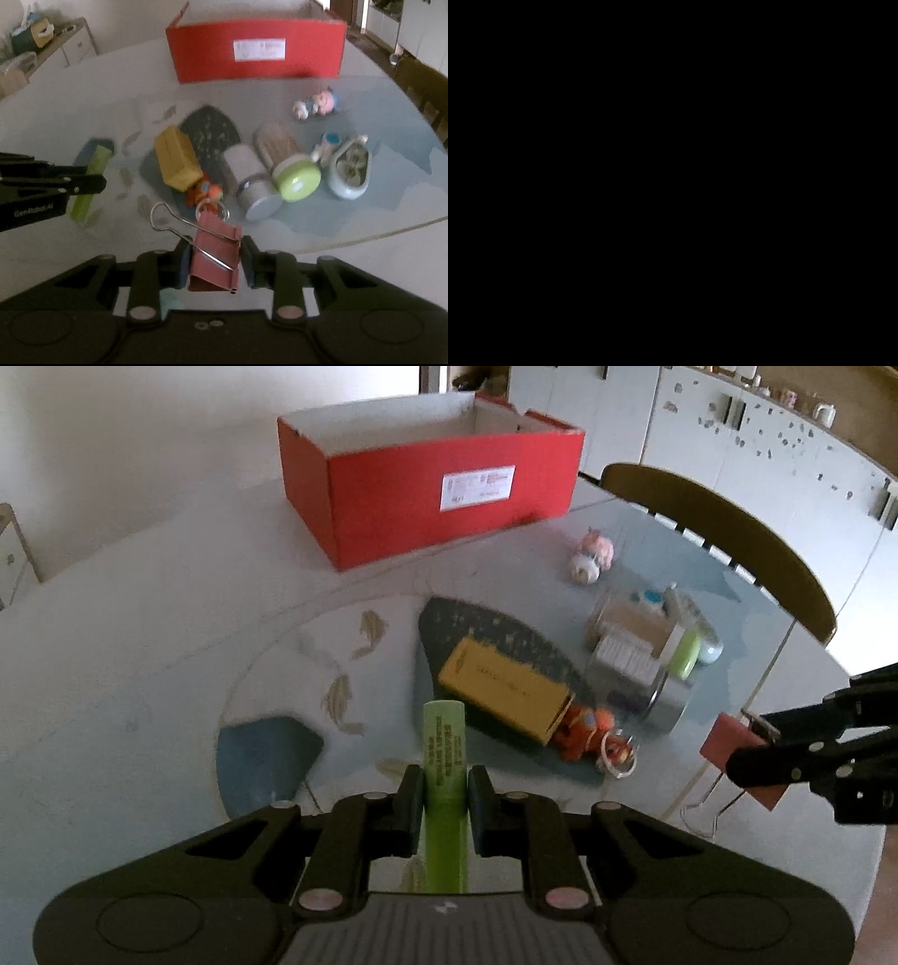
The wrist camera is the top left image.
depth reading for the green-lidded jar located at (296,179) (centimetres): 21.4
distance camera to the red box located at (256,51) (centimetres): 34.7
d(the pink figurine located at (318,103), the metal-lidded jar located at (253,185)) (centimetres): 16.7
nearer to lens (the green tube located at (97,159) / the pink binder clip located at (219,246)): pink binder clip
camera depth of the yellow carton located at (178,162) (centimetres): 24.4
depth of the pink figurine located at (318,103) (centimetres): 30.0
